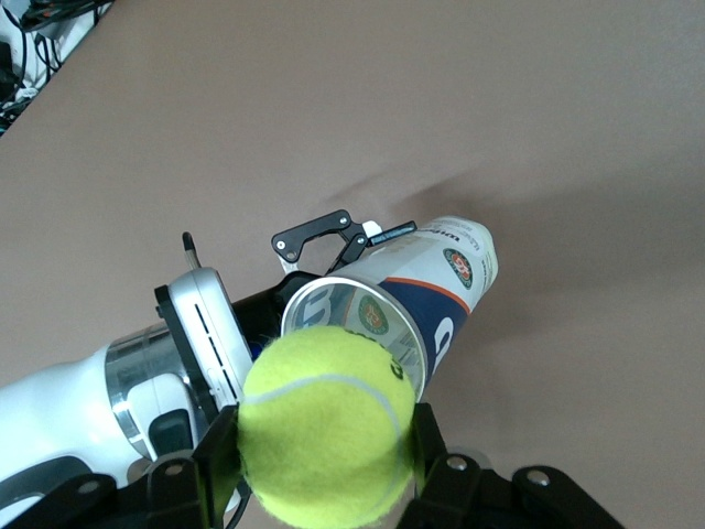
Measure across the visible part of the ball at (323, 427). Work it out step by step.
Actual size ~ 5.7 cm
Opposite edges: (237, 427), (411, 427)
Size in pixels = 411 - 237 = 174 px
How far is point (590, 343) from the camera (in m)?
0.34
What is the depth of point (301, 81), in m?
0.41
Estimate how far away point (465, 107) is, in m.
0.34
